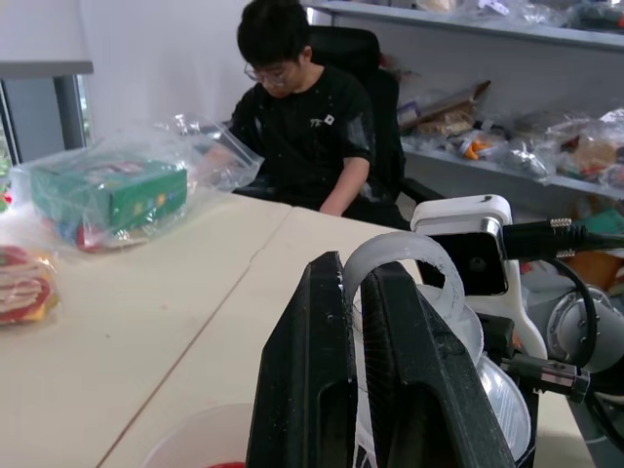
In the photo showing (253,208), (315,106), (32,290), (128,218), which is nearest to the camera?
(32,290)

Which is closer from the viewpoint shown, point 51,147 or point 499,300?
point 499,300

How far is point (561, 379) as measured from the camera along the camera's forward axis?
0.492 ft

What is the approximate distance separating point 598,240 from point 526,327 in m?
0.051

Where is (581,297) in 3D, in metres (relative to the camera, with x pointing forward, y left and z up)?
(0.252, -0.177, -0.041)

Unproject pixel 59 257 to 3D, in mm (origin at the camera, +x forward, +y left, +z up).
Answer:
(485, 322, -28)

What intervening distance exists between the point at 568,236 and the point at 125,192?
0.499 m

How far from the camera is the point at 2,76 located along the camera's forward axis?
70.1cm

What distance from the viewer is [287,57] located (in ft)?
3.322

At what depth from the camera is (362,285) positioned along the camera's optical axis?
0.281 ft

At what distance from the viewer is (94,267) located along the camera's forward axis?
0.478 m

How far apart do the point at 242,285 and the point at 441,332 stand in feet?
1.432

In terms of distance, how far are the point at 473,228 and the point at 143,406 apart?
297 millimetres

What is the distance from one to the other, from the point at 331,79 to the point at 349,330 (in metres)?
1.193

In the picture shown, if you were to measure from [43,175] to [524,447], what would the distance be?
0.568 meters

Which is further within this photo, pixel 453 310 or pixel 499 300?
pixel 499 300

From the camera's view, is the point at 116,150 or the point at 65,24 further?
the point at 65,24

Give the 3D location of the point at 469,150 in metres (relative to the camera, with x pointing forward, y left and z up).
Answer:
(1.540, -0.627, 0.343)

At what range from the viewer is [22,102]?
82.4 centimetres

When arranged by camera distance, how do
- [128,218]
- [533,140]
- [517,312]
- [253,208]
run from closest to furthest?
[517,312] → [128,218] → [253,208] → [533,140]

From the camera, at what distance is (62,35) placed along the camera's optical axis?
0.778m

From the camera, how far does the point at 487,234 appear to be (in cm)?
16.5

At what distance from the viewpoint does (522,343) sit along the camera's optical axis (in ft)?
0.616
